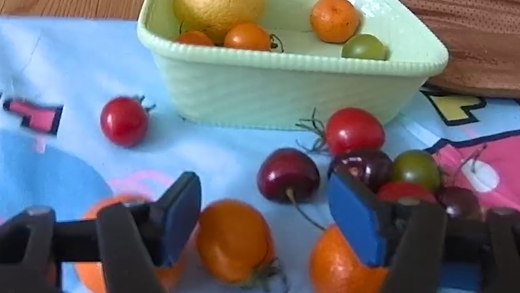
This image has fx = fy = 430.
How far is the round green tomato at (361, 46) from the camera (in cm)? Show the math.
Real size ~ 3.1 cm
Edge pixels: (343, 45), (387, 48)
Size in the image = sqrt((387 - 343)**2 + (48 - 45)**2) = 44 px
Depth = focal length * real size / size in the image = 430 * 3.1 / 44 = 30.3 cm
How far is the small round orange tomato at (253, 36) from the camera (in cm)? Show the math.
Real size ~ 2.8 cm
Edge pixels: (227, 34), (270, 38)
Size in the image = sqrt((270 - 227)**2 + (38 - 34)**2) = 43 px
Depth = focal length * real size / size in the image = 430 * 2.8 / 43 = 28.0 cm
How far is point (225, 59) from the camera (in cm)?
19.8
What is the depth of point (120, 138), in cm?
20.4
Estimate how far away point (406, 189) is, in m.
0.184
